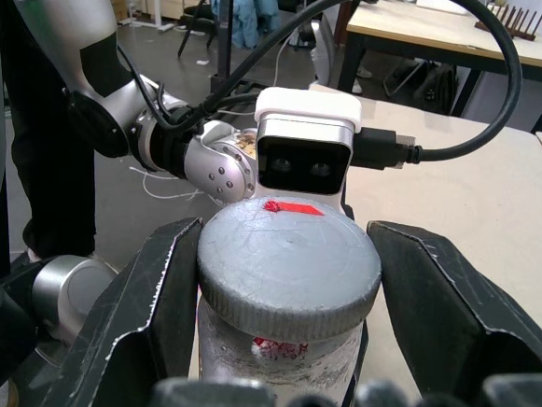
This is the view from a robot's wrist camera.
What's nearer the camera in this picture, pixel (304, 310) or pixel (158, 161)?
pixel (304, 310)
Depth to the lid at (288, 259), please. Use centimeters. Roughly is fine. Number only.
9
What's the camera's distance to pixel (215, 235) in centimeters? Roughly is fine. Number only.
9
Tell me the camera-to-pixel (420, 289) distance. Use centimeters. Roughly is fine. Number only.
8
